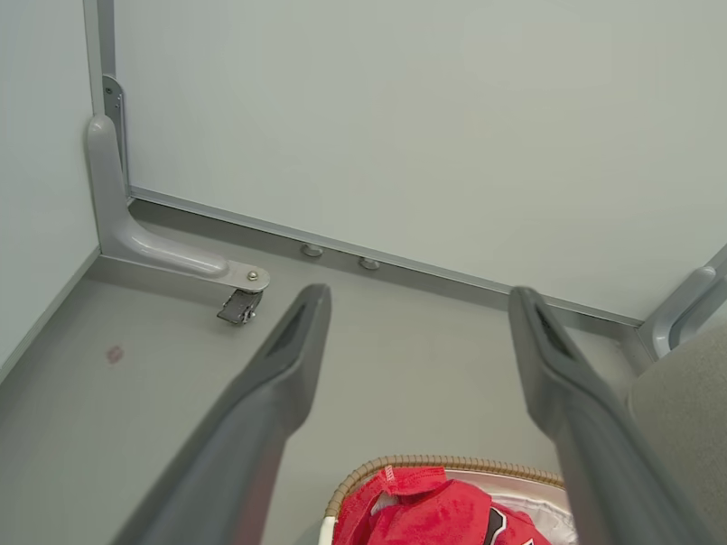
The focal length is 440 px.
1. How far away from the viewer does point [7, 49] sit?
That's 0.332 m.
2. What distance is point [468, 435] from the camera at?
The depth is 0.612 m.
3. Estimate the camera's range to point [396, 224].
Its depth is about 0.693 m.
